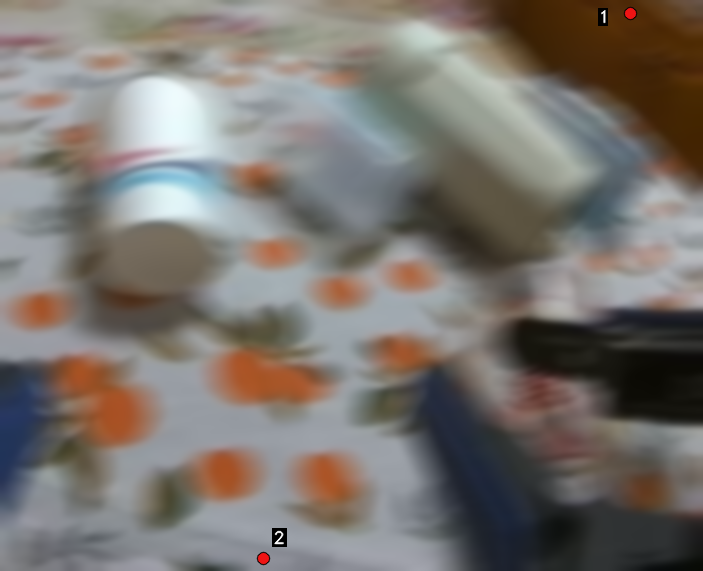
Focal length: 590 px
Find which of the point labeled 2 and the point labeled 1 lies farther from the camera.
the point labeled 1
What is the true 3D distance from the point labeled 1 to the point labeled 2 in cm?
179.8 cm
